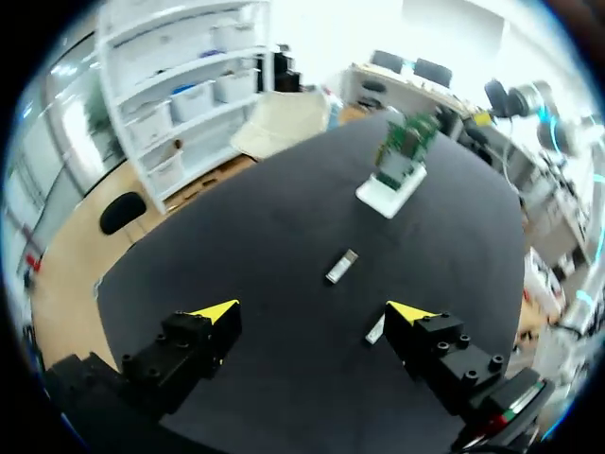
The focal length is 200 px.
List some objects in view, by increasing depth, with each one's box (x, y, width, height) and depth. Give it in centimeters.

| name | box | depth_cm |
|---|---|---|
| white storage bin | [171, 80, 44, 42] | 89.5 |
| white storage bin | [215, 68, 43, 35] | 107.8 |
| white storage bin | [148, 151, 36, 42] | 111.3 |
| beige chair | [231, 91, 99, 69] | 121.6 |
| black stool | [357, 80, 30, 29] | 188.1 |
| white desk | [342, 63, 199, 124] | 219.0 |

